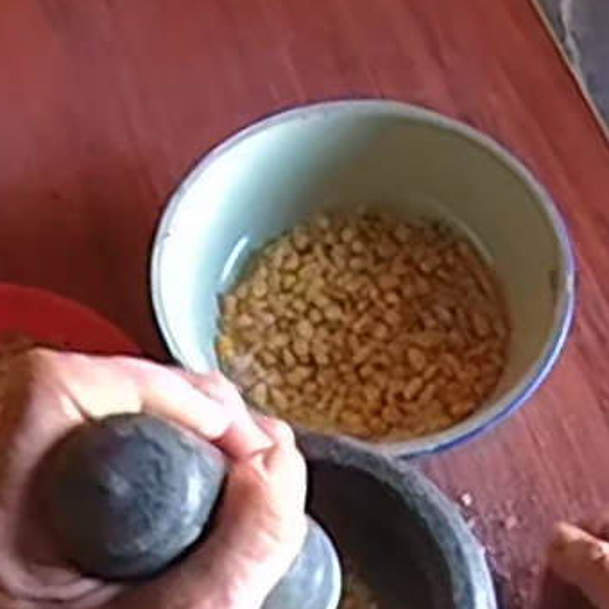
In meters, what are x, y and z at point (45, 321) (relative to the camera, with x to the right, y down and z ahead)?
(-0.133, 0.009, 0.594)

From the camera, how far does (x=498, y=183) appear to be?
590mm

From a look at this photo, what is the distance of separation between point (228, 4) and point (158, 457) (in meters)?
0.53

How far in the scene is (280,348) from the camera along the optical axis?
1.940 ft

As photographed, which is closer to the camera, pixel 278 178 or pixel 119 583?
pixel 119 583

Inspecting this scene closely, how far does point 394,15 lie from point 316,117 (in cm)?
15.1

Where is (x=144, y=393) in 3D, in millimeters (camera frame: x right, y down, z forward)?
(-37, 20, 262)

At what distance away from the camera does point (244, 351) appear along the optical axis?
1.935 feet

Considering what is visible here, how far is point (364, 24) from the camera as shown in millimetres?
717

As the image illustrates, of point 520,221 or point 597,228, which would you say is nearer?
point 520,221

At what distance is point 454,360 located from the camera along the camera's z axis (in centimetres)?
57.1

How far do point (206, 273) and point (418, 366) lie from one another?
11.5 cm

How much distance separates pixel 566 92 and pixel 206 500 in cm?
50.9

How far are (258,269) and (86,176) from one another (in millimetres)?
124

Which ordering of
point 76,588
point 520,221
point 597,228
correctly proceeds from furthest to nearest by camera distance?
point 597,228, point 520,221, point 76,588

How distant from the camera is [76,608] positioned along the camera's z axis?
24.5 cm

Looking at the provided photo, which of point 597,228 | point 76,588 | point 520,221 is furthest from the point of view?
point 597,228

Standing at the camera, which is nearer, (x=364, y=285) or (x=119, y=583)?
(x=119, y=583)

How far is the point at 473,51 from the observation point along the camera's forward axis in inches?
28.20

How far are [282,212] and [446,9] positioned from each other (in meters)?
0.20

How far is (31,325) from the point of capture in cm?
59.4

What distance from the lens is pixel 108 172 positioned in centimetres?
66.4

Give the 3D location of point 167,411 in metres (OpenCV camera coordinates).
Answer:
(-0.032, 0.025, 0.264)
